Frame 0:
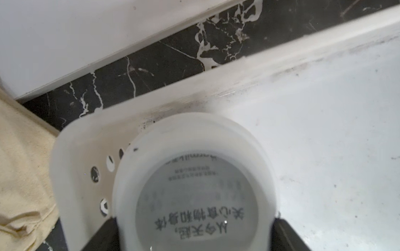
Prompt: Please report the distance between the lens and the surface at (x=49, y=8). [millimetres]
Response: 147 millimetres

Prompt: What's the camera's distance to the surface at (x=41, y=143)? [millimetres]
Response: 161 millimetres

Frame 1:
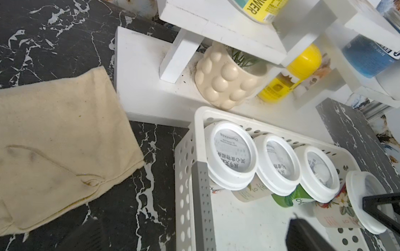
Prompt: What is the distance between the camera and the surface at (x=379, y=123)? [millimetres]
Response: 790 millimetres

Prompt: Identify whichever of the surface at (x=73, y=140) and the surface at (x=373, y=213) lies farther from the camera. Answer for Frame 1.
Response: The surface at (x=373, y=213)

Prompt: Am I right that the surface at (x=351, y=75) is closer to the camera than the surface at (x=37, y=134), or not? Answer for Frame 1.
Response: No

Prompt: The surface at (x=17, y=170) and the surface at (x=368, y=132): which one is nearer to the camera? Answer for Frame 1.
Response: The surface at (x=17, y=170)

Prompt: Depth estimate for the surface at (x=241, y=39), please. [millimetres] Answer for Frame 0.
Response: 158 millimetres

